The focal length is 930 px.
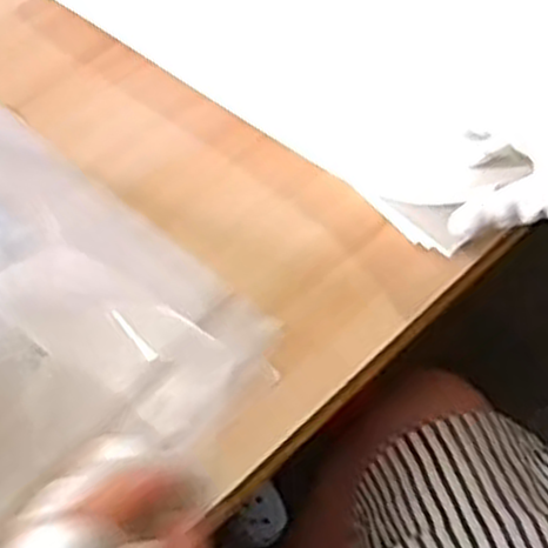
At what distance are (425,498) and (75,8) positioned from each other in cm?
43.1

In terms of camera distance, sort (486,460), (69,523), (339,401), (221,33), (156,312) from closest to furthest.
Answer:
(69,523), (156,312), (339,401), (486,460), (221,33)

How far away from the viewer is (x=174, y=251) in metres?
0.597

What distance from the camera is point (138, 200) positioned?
25.22 inches

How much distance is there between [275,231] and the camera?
615 mm

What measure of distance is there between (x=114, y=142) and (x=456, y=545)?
0.347 m

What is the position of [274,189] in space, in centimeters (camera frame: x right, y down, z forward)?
(0.0, -5.7, 62.6)

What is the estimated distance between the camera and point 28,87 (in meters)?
0.677

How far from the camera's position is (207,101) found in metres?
0.653

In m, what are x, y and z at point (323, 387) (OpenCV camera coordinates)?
(0.029, 0.066, 0.558)

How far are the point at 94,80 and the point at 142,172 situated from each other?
8.7 cm

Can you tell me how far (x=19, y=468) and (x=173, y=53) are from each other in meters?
0.315

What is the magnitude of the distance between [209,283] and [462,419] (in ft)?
0.637

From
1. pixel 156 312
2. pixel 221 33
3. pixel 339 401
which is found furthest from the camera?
pixel 221 33

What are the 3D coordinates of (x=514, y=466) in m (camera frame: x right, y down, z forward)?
(0.152, 0.121, 0.619)

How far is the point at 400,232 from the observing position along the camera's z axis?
1.968ft

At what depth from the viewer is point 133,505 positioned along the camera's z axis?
27.8 centimetres

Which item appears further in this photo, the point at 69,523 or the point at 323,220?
the point at 323,220

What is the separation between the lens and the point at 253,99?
2.149 feet

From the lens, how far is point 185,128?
2.142 feet

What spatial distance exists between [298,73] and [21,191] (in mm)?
224

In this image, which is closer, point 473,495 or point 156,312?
point 156,312
